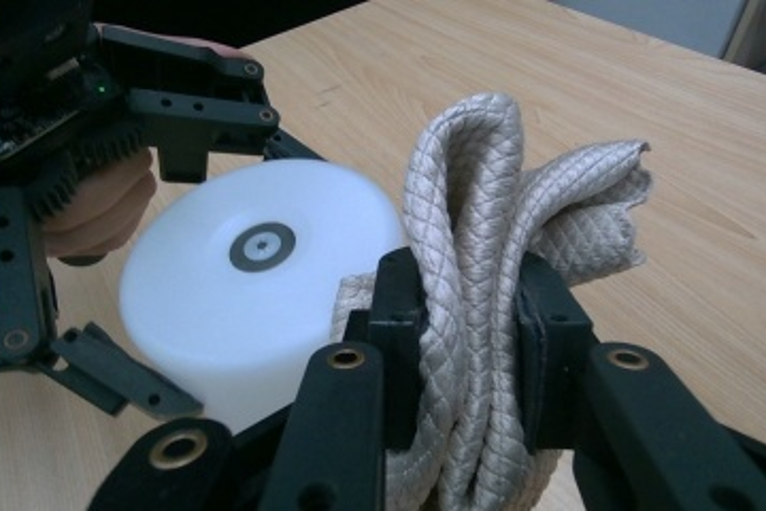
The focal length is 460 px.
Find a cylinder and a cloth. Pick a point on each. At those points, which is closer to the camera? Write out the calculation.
Cylinder: pixel (232, 288), depth ≈ 12.5 cm
Cloth: pixel (479, 213), depth ≈ 8.6 cm
Compare the depths: 8.6 < 12.5
Answer: cloth
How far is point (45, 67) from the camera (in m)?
0.139
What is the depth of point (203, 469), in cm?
5.1
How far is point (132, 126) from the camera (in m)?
0.164
